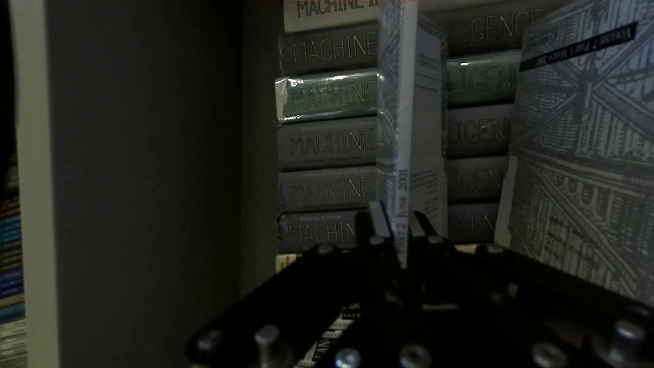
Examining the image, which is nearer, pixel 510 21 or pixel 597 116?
pixel 597 116

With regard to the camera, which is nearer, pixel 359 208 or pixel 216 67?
pixel 359 208

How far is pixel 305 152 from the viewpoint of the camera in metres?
0.323

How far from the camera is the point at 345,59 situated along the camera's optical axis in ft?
1.022

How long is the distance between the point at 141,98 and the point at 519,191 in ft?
1.000

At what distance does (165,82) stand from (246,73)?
0.612 feet

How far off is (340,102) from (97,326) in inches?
10.11

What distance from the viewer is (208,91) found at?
39.8 cm

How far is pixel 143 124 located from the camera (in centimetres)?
28.9

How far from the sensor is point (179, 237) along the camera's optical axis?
35.2 cm

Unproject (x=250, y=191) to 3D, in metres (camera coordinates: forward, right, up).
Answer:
(0.505, -0.103, -0.012)

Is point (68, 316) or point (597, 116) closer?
point (597, 116)

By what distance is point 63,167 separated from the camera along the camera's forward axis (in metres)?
0.218

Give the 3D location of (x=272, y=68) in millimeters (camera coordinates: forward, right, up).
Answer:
(482, -68, 158)

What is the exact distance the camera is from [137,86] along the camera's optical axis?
0.280 metres

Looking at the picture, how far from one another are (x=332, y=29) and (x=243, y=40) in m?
0.217

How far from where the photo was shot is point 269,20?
0.477 m

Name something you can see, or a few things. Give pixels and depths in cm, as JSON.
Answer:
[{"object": "single thin book", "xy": [406, 117], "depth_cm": 13.2}]
